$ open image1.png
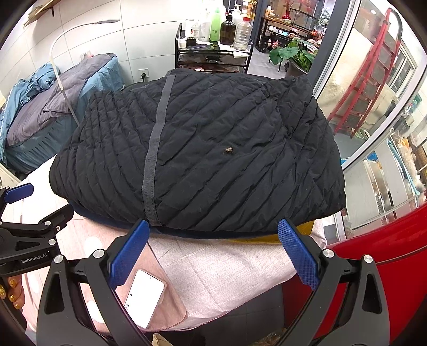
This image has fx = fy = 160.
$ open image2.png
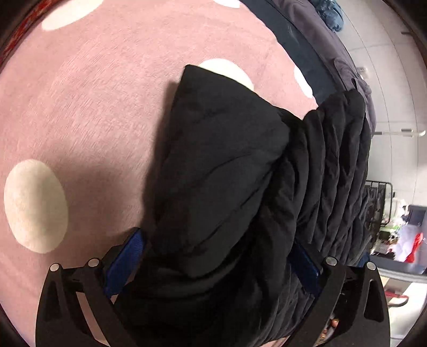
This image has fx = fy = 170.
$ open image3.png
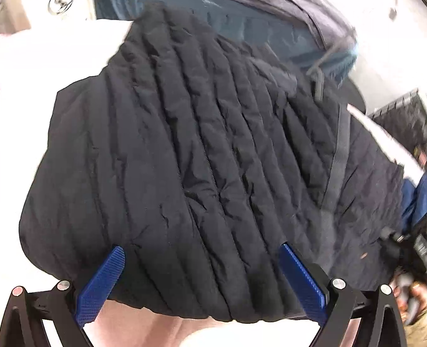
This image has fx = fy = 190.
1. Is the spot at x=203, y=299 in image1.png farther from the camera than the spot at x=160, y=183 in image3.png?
Yes
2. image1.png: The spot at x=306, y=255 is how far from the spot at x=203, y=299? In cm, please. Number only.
20.2
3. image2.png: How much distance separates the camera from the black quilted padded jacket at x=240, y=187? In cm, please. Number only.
9.3
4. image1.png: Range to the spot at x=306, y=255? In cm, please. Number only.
6.5
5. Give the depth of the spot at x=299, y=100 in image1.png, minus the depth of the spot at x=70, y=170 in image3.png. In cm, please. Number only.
2.3
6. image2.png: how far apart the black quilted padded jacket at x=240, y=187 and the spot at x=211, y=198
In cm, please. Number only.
1.8
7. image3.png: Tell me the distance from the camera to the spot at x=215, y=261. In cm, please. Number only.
14.5
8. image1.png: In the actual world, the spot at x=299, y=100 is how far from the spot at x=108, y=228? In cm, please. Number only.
32.3
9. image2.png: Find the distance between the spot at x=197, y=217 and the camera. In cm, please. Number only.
8.4
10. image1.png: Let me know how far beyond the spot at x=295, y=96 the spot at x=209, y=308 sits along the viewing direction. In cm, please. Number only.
3.7
